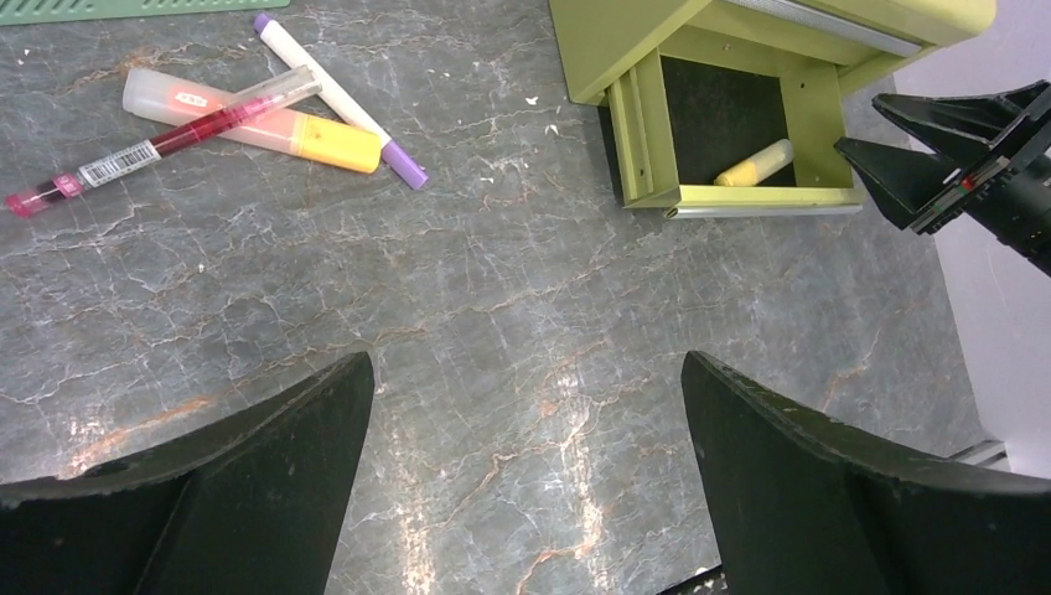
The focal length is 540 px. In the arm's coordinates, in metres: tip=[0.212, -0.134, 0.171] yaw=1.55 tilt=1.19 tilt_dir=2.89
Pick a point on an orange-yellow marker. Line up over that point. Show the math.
Orange-yellow marker: pixel (260, 123)
Going straight down, the gripper lands at: (373, 400)
Gap right in the picture ≈ -0.071 m
Gap up in the picture ≈ 0.135 m
Picture right, in the arm's axes = (cos(yaw), sin(yaw)) = (cos(1.55), sin(1.55)) = (0.021, 1.000)
Picture up, in the arm's axes = (-sin(yaw), cos(yaw)) = (-1.000, 0.021)
Move = gap right × picture right + gap up × picture up = -0.071 × (0.021, 1.000) + 0.135 × (-1.000, 0.021) = (-0.136, -0.068) m
New position = tip + move = (0.212, -0.134) + (-0.136, -0.068) = (0.076, -0.202) m
Distance to move = √((-0.136)² + (-0.068)²) = 0.152 m
Lined up before the move (within 0.02 m)? 0.152 ≥ 0.02, so no
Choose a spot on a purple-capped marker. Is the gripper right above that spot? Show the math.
Purple-capped marker: pixel (341, 105)
Going straight down, the gripper lands at: (373, 400)
Gap right in the picture ≈ -0.032 m
Gap up in the picture ≈ 0.161 m
Picture right, in the arm's axes = (cos(yaw), sin(yaw)) = (cos(1.55), sin(1.55)) = (0.021, 1.000)
Picture up, in the arm's axes = (-sin(yaw), cos(yaw)) = (-1.000, 0.021)
Move = gap right × picture right + gap up × picture up = -0.032 × (0.021, 1.000) + 0.161 × (-1.000, 0.021) = (-0.162, -0.029) m
New position = tip + move = (0.212, -0.134) + (-0.162, -0.029) = (0.050, -0.163) m
Distance to move = √((-0.162)² + (-0.029)²) = 0.165 m
Lined up (within 0.02 m)? 0.165 ≥ 0.02, so no
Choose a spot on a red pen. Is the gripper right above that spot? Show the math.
Red pen: pixel (160, 143)
Going straight down, the gripper lands at: (373, 400)
Gap right in the picture ≈ -0.109 m
Gap up in the picture ≈ 0.112 m
Picture right, in the arm's axes = (cos(yaw), sin(yaw)) = (cos(1.55), sin(1.55)) = (0.021, 1.000)
Picture up, in the arm's axes = (-sin(yaw), cos(yaw)) = (-1.000, 0.021)
Move = gap right × picture right + gap up × picture up = -0.109 × (0.021, 1.000) + 0.112 × (-1.000, 0.021) = (-0.114, -0.107) m
New position = tip + move = (0.212, -0.134) + (-0.114, -0.107) = (0.098, -0.241) m
Distance to move = √((-0.114)² + (-0.107)²) = 0.156 m
Lined up (within 0.02 m)? 0.156 ≥ 0.02, so no
